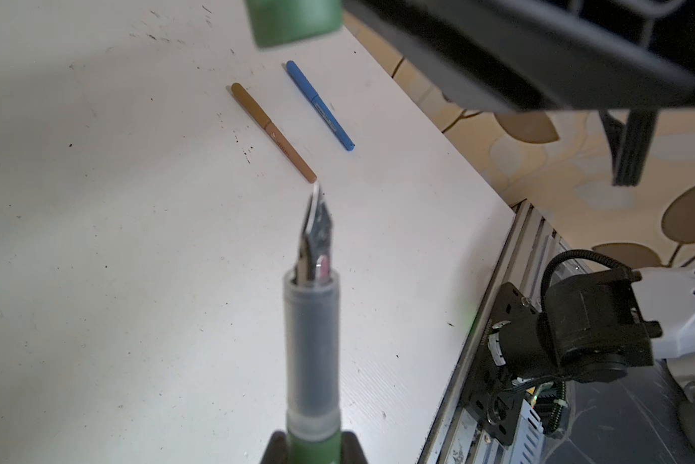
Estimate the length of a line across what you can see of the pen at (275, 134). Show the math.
Real span: about 14.3 cm
Opposite edges: (231, 84), (316, 180)
Span in pixels = sqrt((316 - 231)^2 + (180 - 84)^2) = 128 px
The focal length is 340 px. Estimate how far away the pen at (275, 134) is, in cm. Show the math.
Distance = focal length * real span / span in pixels = 340 * 14.3 / 128 = 38.0 cm
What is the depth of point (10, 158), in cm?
26.4
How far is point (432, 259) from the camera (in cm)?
43.3
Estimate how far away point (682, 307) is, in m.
0.275
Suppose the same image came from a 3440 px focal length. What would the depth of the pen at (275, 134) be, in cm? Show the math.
Distance = focal length * real span / span in pixels = 3440 * 14.3 / 128 = 384.3 cm
